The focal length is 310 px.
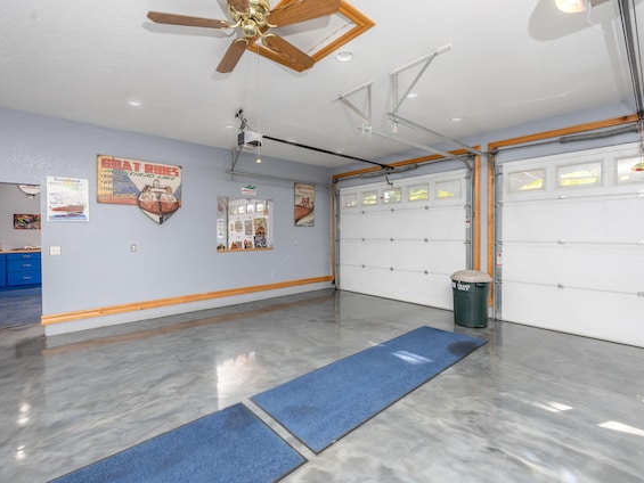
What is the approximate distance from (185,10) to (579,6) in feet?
9.56

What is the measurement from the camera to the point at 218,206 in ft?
20.2

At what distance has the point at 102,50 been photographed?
2739mm

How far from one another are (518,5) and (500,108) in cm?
224

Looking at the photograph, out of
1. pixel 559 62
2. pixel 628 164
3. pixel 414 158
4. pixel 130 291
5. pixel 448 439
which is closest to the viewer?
pixel 448 439

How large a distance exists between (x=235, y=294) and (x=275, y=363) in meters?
3.08

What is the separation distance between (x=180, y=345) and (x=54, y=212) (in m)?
2.75

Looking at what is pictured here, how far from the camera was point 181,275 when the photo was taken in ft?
18.3

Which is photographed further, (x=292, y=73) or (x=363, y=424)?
(x=292, y=73)

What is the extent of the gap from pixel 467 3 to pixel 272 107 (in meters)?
2.55

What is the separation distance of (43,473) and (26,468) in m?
0.14

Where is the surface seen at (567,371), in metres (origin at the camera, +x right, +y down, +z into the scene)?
(2.58, 1.38, 3.38)

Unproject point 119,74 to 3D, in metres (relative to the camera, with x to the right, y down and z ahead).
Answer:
(-2.17, -1.78, 3.17)

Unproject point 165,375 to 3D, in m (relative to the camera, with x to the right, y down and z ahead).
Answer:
(-1.65, 1.41, 3.16)

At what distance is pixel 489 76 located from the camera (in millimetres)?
3476

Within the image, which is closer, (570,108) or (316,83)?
(316,83)

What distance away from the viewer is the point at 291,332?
4.61 m

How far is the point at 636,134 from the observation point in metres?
4.18

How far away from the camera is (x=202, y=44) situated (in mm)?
2710

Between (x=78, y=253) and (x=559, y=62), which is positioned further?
(x=78, y=253)

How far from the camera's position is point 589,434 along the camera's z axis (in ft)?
7.67

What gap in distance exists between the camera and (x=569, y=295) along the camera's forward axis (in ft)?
15.4

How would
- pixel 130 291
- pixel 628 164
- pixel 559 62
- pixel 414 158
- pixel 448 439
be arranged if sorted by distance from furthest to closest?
pixel 414 158 > pixel 130 291 > pixel 628 164 > pixel 559 62 > pixel 448 439
